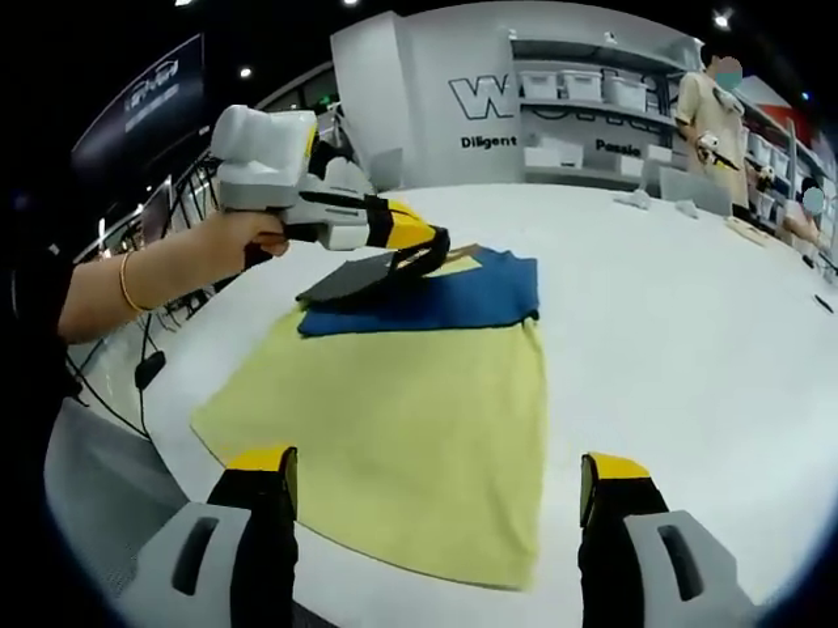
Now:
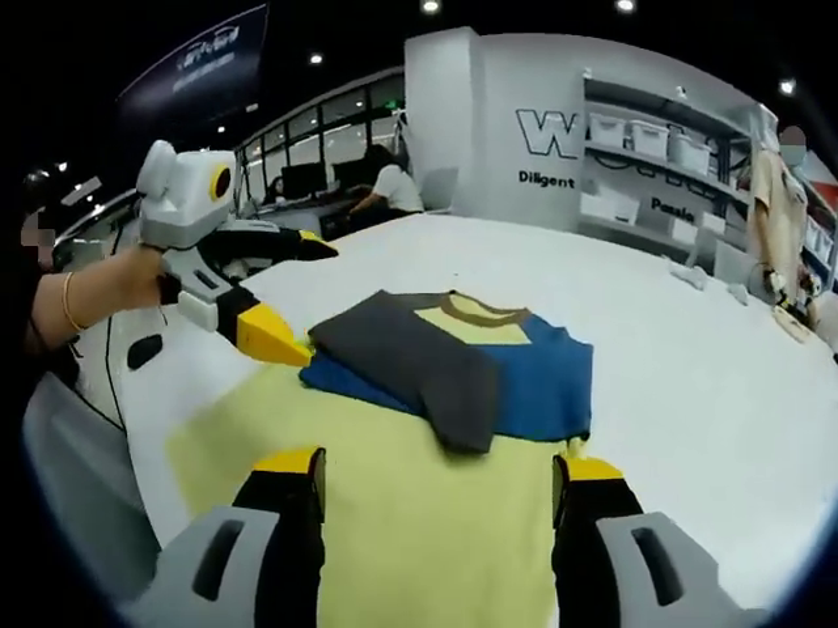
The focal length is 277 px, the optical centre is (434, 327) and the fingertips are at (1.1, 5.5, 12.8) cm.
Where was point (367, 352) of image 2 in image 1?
[350, 300]
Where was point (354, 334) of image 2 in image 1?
[336, 291]
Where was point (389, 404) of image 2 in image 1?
[378, 329]
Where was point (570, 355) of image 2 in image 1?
[516, 267]
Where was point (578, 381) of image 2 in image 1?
[524, 283]
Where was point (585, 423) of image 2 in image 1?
[534, 306]
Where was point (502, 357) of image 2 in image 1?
[459, 280]
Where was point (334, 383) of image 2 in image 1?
[329, 327]
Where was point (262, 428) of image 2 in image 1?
[278, 377]
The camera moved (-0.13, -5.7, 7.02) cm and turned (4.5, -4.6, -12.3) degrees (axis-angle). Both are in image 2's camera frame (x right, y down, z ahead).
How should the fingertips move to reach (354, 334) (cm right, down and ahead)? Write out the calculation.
In image 1: (336, 291)
Lens distortion: too large to triangulate
Depth ≈ 33.9 cm
Right of the camera ≈ -10.1 cm
Down from the camera ≈ 0.8 cm
From the fingertips = (right, down, depth) − fingertips = (-10.1, 0.8, 33.9) − (1.1, 5.5, 12.8) = (-11.2, -4.7, 21.1) cm
Would closing now pinch that exact spot? no
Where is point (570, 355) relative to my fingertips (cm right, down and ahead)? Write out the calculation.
In image 1: (516, 267)
Lens distortion: too large to triangulate
Depth ≈ 29.3 cm
Right of the camera ≈ 15.8 cm
Down from the camera ≈ 3.2 cm
From the fingertips = (right, down, depth) − fingertips = (15.8, 3.2, 29.3) − (1.1, 5.5, 12.8) = (14.7, -2.3, 16.5) cm
Would closing now pinch that exact spot? no
